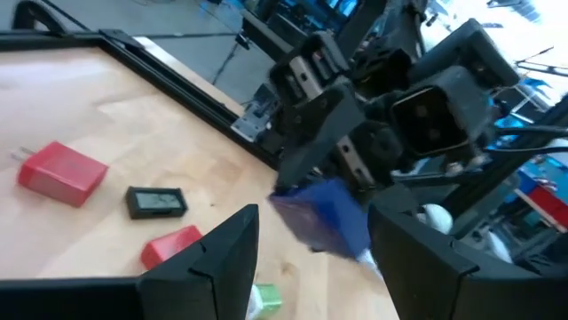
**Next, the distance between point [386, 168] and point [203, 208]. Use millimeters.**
Looks like 251 mm.

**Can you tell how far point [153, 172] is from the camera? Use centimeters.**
I'd say 37.1 cm.

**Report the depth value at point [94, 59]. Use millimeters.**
482 mm or so.

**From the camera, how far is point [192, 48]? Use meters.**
The depth is 3.085 m.

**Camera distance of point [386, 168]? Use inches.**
About 8.4 in.

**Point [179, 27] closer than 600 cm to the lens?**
Yep

